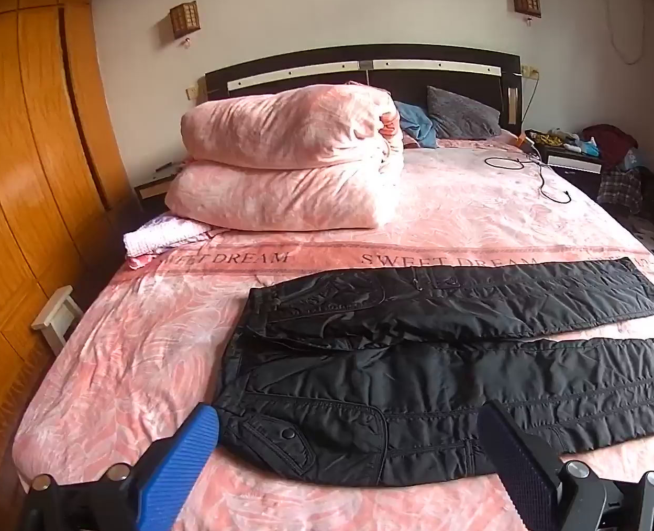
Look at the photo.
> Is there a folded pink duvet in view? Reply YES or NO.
YES
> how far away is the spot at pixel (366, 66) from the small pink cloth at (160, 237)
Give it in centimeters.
151.9
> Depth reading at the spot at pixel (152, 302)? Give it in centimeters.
69.3
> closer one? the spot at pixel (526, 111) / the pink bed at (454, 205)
pink bed at (454, 205)
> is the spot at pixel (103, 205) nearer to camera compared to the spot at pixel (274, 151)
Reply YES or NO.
NO
